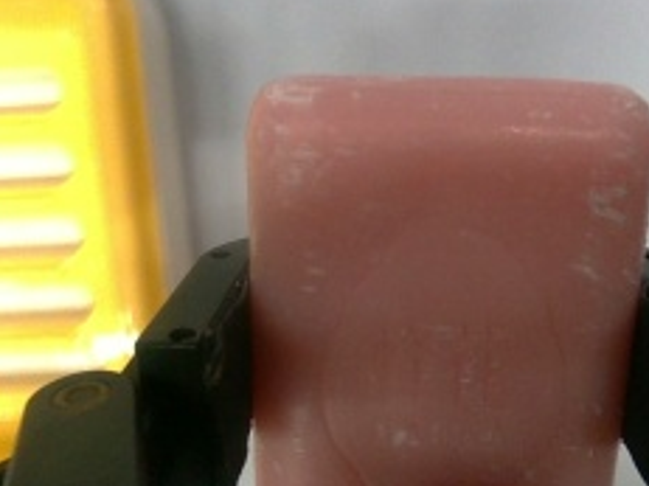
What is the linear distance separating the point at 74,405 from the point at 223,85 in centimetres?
9.6

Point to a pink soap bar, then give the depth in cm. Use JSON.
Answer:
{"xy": [448, 344], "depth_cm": 7.6}

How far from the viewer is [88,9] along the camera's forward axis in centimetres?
11.6

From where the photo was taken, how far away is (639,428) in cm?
7.9

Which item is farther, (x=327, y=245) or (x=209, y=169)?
(x=209, y=169)

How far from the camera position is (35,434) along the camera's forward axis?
0.211 feet

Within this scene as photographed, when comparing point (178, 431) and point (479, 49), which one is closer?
point (178, 431)

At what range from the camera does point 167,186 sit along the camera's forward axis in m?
0.15

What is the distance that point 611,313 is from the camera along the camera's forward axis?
76 mm

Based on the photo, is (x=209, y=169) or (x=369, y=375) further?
(x=209, y=169)

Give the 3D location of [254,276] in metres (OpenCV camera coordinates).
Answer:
(-0.009, 0.004, 0.081)

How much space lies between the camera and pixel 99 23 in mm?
118

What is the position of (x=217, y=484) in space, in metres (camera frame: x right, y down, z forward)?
(-0.013, 0.030, 0.075)

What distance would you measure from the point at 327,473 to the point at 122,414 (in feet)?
0.09

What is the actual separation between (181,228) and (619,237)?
109 mm

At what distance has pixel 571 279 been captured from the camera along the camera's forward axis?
7.5 centimetres

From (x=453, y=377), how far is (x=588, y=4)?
10.5 centimetres

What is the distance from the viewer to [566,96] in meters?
0.07
